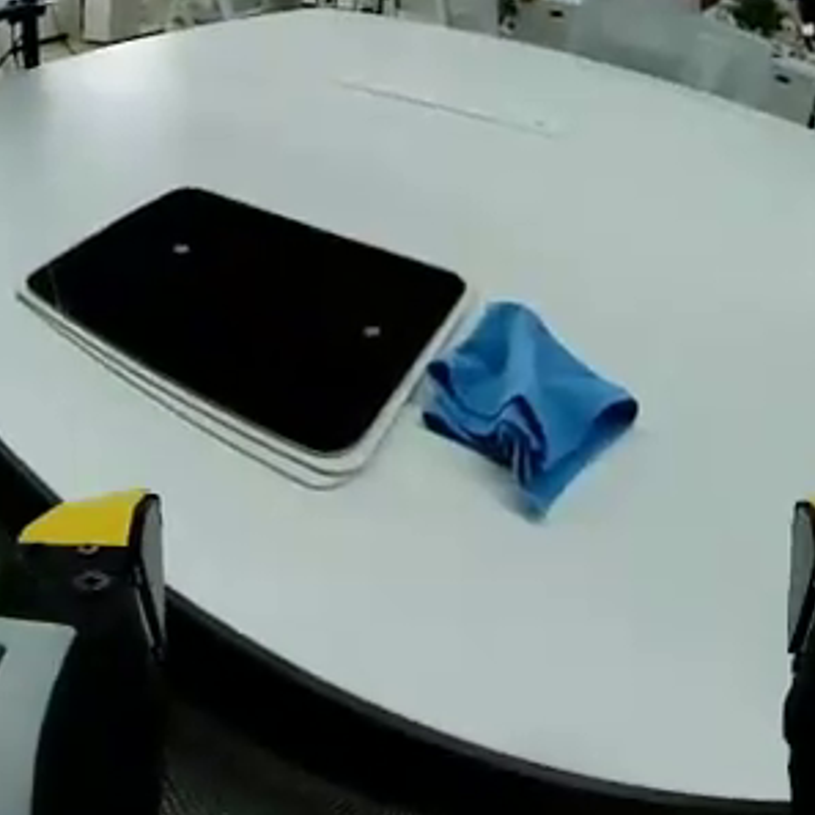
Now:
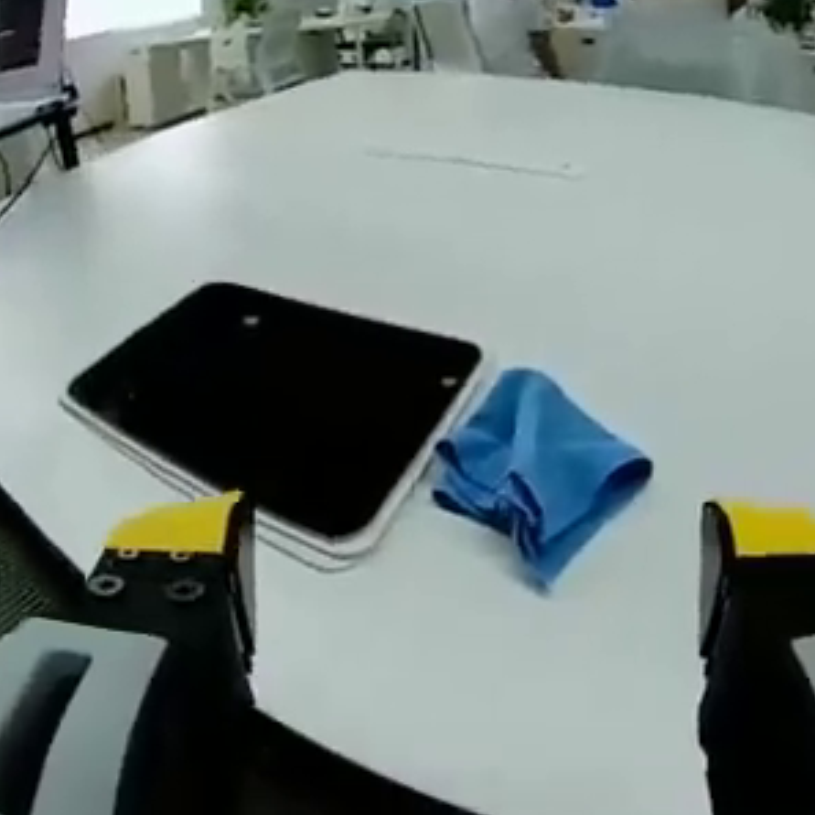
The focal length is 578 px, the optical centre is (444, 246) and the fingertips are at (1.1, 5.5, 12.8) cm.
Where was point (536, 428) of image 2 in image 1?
[533, 359]
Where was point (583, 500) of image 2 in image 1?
[576, 434]
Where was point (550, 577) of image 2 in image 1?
[545, 505]
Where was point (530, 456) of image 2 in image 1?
[530, 385]
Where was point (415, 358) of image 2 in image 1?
[398, 282]
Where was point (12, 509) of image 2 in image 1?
out of view
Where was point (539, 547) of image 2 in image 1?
[538, 473]
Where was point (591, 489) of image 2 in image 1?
[584, 424]
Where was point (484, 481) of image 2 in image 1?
[475, 408]
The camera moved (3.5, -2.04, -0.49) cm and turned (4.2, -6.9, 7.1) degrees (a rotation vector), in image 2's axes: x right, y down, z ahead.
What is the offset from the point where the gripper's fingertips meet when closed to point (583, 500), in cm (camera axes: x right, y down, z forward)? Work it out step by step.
Match in image 1: (576, 434)
Lens distortion: large, but it has little effect on this depth
With the camera's turn undone = (576, 434) rotated by (-4.2, 6.9, -7.1) degrees = (683, 467)
Shift in x = 683 - 583 = 100 px
Pixels from centre = 683 - 444 = 239 px
Depth = (focal length × move right - pixels from centre × move ahead) / shift = (578 × 3.5 - 239 × (-0.49)) / 100 = (2023 - (-117.11)) / 100 = 2140.11 / 100 = 21.4 cm
Right of the camera ≈ 5.6 cm
Down from the camera ≈ 10.4 cm
Offset = (right, down, depth) - fingertips = (5.6, 10.4, 21.4) - (1.1, 5.5, 12.8) = (4.5, 4.9, 8.6) cm
Would the fingertips close on that exact spot? no
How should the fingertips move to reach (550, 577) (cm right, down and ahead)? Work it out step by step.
Match in image 1: (545, 505)
Lens distortion: large, but it has little effect on this depth
With the camera's turn undone = (545, 505) rotated by (-4.2, 6.9, -7.1) degrees = (660, 547)
Shift in x = 660 - 550 = 110 px
Pixels from centre = 660 - 444 = 216 px
Depth = (focal length × move right - pixels from centre × move ahead) / shift = (578 × 3.5 - 216 × (-0.49)) / 110 = (2023 - (-105.84)) / 110 = 2128.84 / 110 = 19.4 cm
Right of the camera ≈ 4.1 cm
Down from the camera ≈ 12.8 cm
Offset = (right, down, depth) - fingertips = (4.1, 12.8, 19.4) - (1.1, 5.5, 12.8) = (3.0, 7.3, 6.6) cm
Would the fingertips close on that exact spot? no
